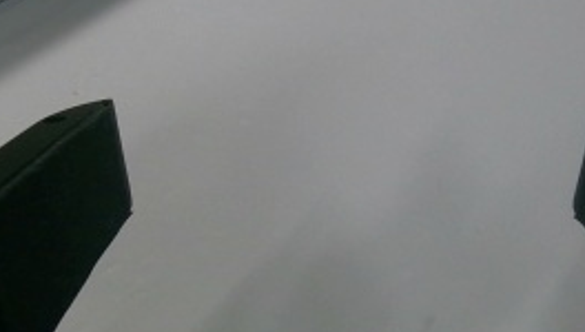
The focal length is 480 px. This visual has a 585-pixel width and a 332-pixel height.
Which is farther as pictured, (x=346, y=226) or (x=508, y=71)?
(x=508, y=71)

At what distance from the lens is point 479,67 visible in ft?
0.584

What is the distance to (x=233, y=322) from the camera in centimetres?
13.9

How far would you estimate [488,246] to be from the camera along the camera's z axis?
0.472 feet

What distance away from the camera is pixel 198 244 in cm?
15.1

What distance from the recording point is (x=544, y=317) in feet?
0.436

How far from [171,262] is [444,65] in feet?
0.393

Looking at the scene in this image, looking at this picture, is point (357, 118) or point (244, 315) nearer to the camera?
point (244, 315)

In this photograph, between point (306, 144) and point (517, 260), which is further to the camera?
point (306, 144)

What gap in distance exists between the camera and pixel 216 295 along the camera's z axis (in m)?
0.143

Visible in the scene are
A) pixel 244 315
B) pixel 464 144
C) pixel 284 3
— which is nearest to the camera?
pixel 244 315

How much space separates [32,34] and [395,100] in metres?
0.152

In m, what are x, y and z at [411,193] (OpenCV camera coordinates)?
(0.038, 0.009, 0.154)

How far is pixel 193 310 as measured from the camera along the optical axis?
0.463ft

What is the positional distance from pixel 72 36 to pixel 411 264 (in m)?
0.161

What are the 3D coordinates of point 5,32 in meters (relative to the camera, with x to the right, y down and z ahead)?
(-0.120, -0.056, 0.203)

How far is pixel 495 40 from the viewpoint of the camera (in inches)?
7.23

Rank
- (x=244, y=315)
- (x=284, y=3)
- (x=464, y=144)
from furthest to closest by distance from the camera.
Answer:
(x=284, y=3), (x=464, y=144), (x=244, y=315)

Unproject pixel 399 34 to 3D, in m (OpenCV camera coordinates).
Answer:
(0.043, -0.053, 0.188)

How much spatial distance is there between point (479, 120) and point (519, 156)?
0.060 ft

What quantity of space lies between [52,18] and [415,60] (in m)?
0.153

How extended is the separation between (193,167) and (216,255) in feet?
0.107

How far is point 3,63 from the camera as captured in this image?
0.194m
